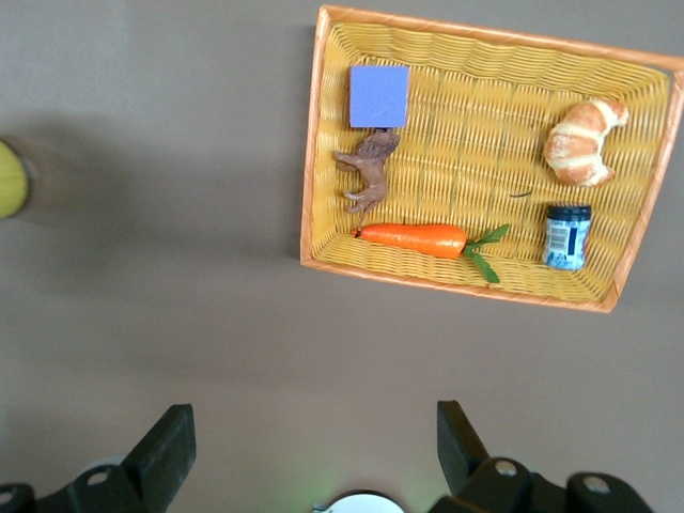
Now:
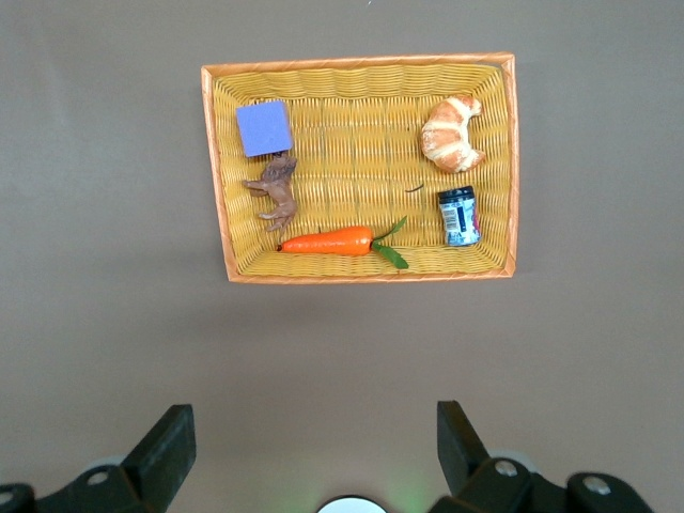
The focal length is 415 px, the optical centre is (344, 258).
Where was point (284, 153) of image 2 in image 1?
[391, 129]
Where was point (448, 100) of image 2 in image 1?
[594, 103]
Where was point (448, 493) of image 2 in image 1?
on the gripper
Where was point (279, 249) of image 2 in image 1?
[357, 235]
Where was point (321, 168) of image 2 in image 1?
[422, 151]
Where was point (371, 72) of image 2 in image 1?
[518, 52]
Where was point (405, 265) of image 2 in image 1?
[496, 279]
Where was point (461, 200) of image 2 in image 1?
[576, 220]
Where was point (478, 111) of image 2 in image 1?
[624, 122]
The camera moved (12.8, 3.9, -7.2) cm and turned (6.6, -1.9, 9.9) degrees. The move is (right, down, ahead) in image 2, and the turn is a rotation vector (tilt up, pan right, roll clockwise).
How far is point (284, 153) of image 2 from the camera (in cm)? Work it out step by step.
In image 1: (391, 129)
Lens distortion: small
Corrected for the turn = (391, 129) rotated by (-6.6, 1.9, -9.9) degrees = (385, 172)
Shift in x = 385 − 284 = 101 px
Pixels from centre = 385 − 344 = 41 px
Depth = (focal length × move right − pixels from centre × move ahead) / shift = (415 × 12.8 − 41 × (-7.2)) / 101 = (5312 − (-295.2)) / 101 = 5607.2 / 101 = 55.5 cm
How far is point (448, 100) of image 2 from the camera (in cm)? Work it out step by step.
In image 1: (594, 103)
Lens distortion: small
Corrected for the turn = (594, 103) rotated by (-6.6, 1.9, -9.9) degrees = (576, 113)
Shift in x = 576 − 448 = 128 px
Pixels from centre = 576 − 344 = 232 px
Depth = (focal length × move right − pixels from centre × move ahead) / shift = (415 × 12.8 − 232 × (-7.2)) / 128 = (5312 − (-1670.4)) / 128 = 6982.4 / 128 = 54.5 cm
